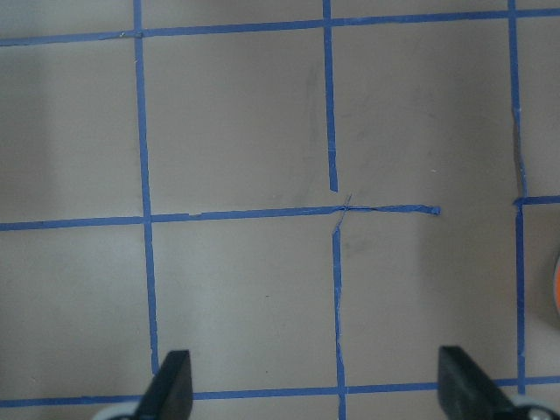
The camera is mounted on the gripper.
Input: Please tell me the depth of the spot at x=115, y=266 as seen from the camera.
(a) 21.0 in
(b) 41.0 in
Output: (a) 21.0 in
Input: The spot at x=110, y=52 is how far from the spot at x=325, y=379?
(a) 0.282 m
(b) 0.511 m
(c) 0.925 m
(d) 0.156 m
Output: (b) 0.511 m
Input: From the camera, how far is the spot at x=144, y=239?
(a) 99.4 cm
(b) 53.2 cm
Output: (b) 53.2 cm
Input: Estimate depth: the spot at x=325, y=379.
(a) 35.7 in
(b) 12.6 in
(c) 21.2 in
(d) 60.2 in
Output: (c) 21.2 in
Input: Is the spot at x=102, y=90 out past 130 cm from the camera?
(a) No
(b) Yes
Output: (a) No
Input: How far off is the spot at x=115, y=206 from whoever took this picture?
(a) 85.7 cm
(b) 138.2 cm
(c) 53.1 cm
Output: (c) 53.1 cm
